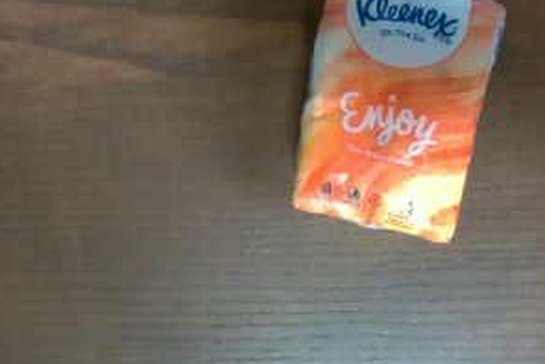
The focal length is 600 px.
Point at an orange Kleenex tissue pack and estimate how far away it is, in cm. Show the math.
Position in the image: (398, 106)
Edge pixels: (309, 83), (477, 124)
Span in pixels = sqrt((477 - 309)^2 + (124 - 83)^2) = 173 px
Actual span: about 5.2 cm
Distance from the camera = focal length * actual span / span in pixels = 600 * 5.2 / 173 = 18.0 cm
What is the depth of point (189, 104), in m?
0.21
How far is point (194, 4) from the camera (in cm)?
20.6
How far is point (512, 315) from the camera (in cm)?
21.7
